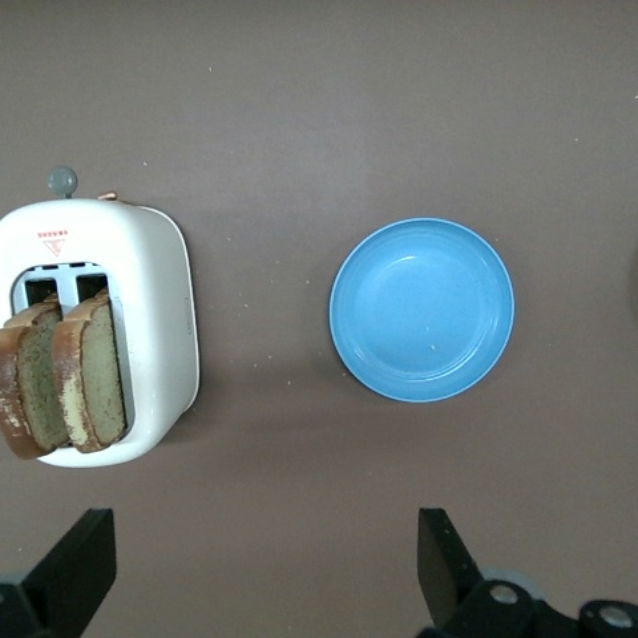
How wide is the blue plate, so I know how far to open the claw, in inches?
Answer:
7.8
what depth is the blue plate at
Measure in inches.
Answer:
22.2
